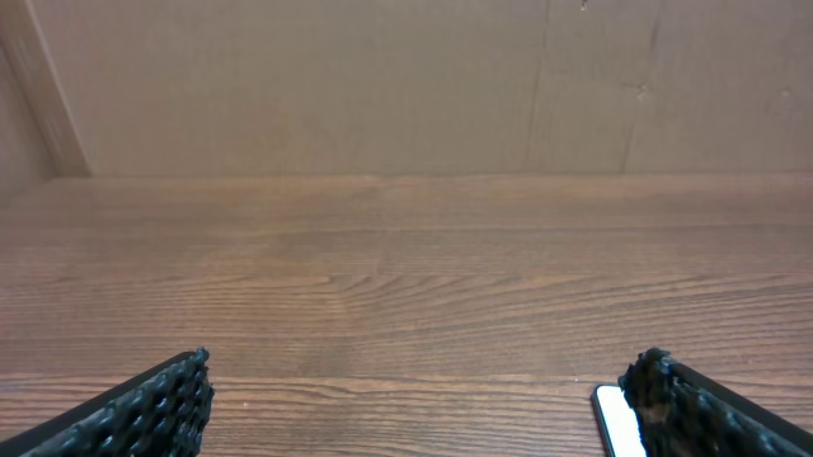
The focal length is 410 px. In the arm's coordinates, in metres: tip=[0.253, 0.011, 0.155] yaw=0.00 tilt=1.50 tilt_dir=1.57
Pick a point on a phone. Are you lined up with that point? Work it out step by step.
Phone: at (614, 413)
Going straight down, the gripper lands: below the picture
Gap right in the picture ≈ 0.136 m
Gap up in the picture ≈ 0.107 m
Picture right, in the arm's axes = (cos(yaw), sin(yaw)) = (cos(0.00), sin(0.00)) = (1.000, 0.000)
Picture up, in the arm's axes = (-sin(yaw), cos(yaw)) = (0.000, 1.000)
Move = gap right × picture right + gap up × picture up = 0.136 × (1.000, 0.000) + 0.107 × (0.000, 1.000) = (0.136, 0.107) m
Goal = tip + move = (0.253, 0.011) + (0.136, 0.107) = (0.389, 0.118) m
Length of the move = √(0.136² + 0.107²) = 0.173 m
Lined up (within 0.02 m)? 0.173 ≥ 0.02, so no
